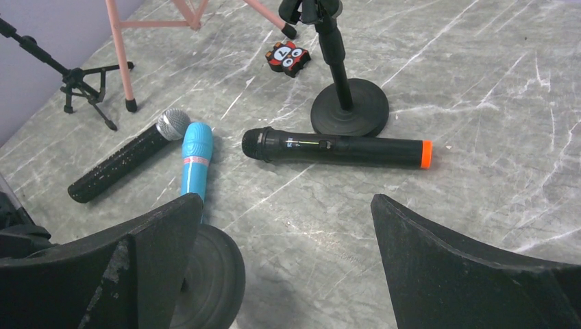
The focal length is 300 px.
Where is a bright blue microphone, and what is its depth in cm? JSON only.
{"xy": [196, 147], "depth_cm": 43.6}
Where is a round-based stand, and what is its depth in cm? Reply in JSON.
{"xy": [362, 120], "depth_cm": 39.7}
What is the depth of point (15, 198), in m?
0.587
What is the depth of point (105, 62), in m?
0.711
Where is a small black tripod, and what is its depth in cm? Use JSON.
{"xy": [73, 75], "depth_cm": 56.5}
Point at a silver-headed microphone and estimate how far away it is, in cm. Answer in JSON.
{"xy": [166, 131], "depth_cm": 47.3}
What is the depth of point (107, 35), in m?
0.789
